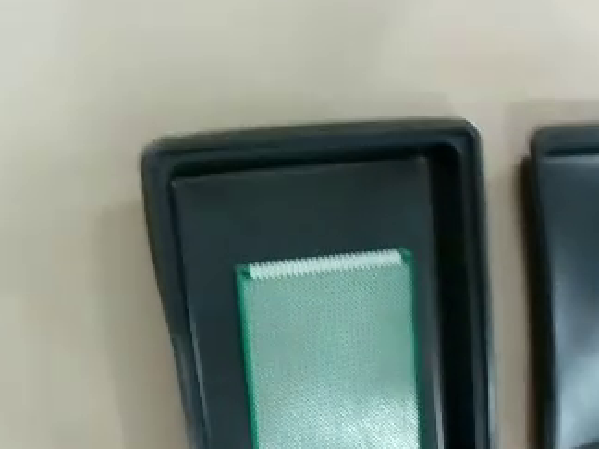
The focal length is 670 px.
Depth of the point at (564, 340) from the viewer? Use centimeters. 32.6cm.
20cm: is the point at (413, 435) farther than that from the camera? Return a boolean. True
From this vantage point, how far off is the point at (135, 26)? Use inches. 10.2in.
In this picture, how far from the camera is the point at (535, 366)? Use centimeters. 32.3cm.
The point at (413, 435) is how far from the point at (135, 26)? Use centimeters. 22.0cm.
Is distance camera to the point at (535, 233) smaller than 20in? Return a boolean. True
